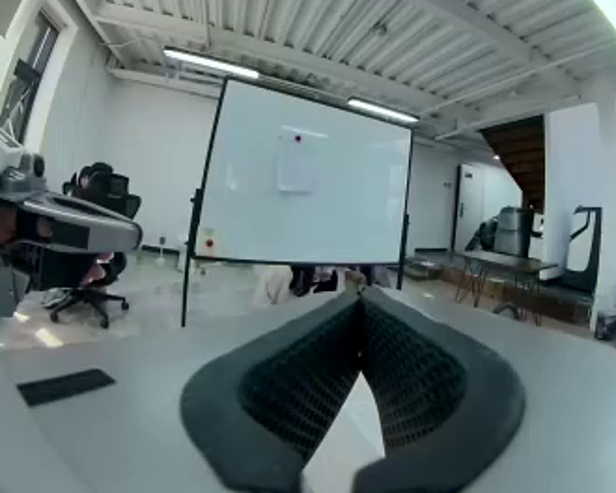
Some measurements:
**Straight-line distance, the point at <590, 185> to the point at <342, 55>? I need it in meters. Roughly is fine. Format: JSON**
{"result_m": 4.23}

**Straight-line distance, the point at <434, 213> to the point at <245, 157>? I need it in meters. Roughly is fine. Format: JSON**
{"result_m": 4.92}

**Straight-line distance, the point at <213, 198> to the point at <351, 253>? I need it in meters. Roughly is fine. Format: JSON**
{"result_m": 0.82}

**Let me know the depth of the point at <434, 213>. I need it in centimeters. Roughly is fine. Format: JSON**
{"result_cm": 539}

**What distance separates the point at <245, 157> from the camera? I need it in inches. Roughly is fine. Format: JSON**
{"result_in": 54}

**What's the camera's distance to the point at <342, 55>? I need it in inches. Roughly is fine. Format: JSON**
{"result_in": 112}

